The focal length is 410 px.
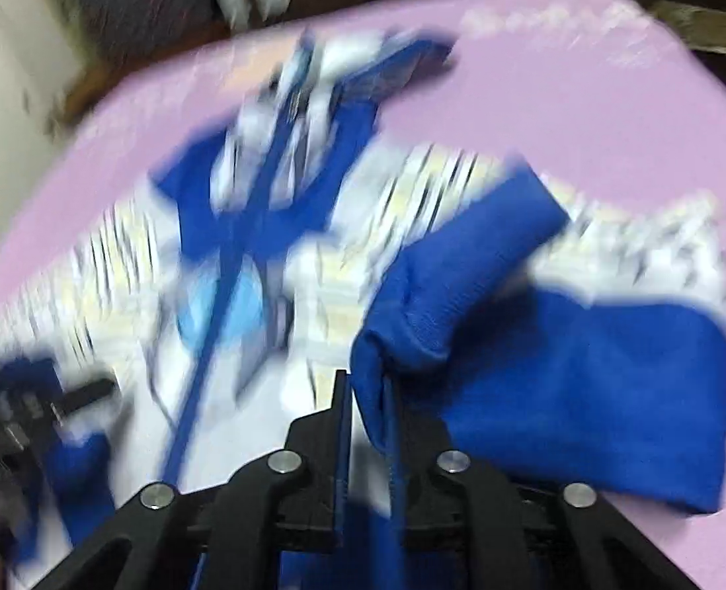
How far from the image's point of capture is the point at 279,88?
27.7 centimetres

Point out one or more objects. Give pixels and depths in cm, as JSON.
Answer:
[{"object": "cuff", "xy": [453, 272], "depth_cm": 11.9}]

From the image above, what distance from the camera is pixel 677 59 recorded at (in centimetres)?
27.3

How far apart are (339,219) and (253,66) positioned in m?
0.35

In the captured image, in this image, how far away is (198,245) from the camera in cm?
23.0

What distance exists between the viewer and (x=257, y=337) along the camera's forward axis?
18.7 cm

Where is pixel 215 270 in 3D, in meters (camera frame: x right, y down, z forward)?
(-0.082, -0.013, 0.215)

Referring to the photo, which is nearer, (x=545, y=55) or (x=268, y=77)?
(x=545, y=55)

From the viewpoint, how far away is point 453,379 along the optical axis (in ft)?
0.44

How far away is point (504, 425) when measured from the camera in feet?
0.40

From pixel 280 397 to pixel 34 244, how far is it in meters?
0.37

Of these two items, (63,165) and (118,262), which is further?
(63,165)

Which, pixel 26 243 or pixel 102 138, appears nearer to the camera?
pixel 26 243

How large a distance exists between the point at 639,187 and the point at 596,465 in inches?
6.81

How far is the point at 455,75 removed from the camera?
31.4cm

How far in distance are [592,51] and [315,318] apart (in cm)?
37.8

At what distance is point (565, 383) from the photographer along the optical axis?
125 millimetres

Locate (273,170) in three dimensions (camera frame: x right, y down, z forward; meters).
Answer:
(-0.059, -0.082, 0.254)
